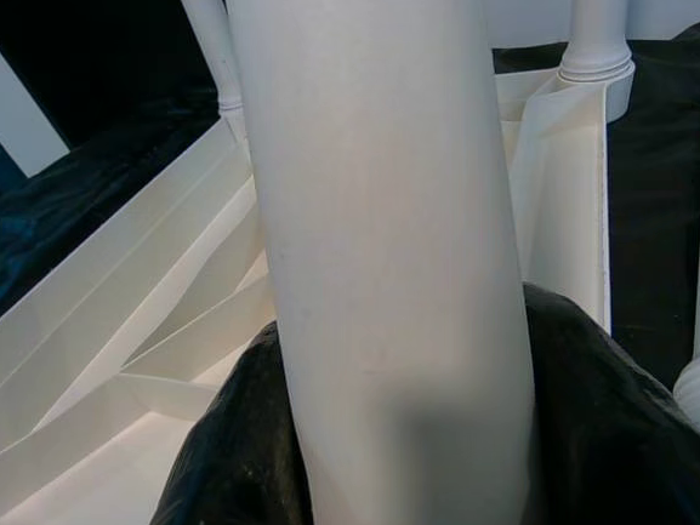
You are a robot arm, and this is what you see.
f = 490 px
Estimate the distance from the camera to the spot at pixel 696,298.
I'd say 23.3 cm.
Which of these two is further from the camera: the spot at pixel 534,429, the spot at pixel 637,262?
Farther: the spot at pixel 637,262
Is the spot at pixel 288,256 nearer than 10 cm to the camera or not? Answer yes or no.
yes
Could you estimate how far the spot at pixel 507,412 is from the camera?
It's roughly 6.1 cm from the lens.
